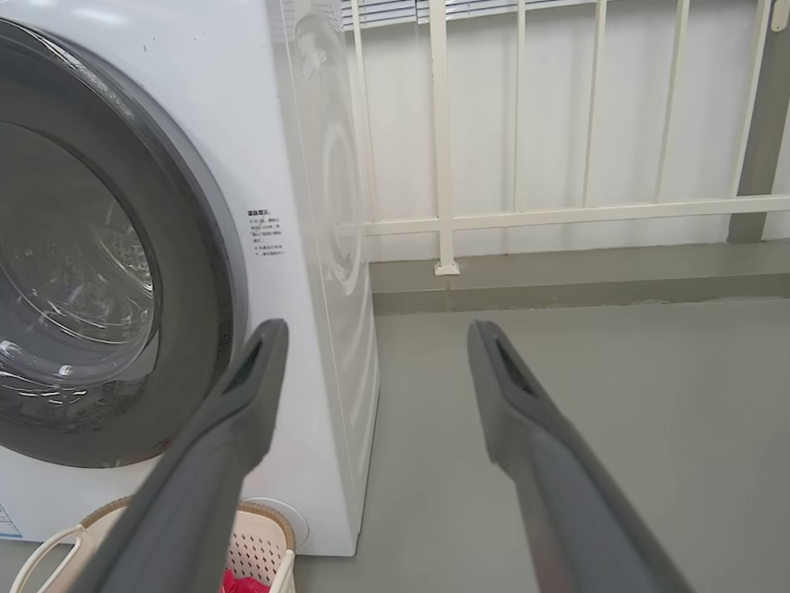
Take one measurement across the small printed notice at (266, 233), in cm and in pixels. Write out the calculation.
Physical size ≈ 4.6 cm
Edge pixels: (263, 208), (269, 255)
Size in the image = √((269 - 263)² + (255 - 208)²) = 47 px
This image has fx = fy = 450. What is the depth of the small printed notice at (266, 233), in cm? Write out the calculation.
Depth = focal length × physical size / size in the image = 450 × 4.6 / 47 = 44.0 cm
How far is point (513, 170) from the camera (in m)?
1.250
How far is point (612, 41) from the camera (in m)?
1.129
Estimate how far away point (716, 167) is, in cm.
120.0
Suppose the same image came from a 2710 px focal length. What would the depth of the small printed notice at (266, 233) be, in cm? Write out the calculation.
Depth = focal length × physical size / size in the image = 2710 × 4.6 / 47 = 265.2 cm
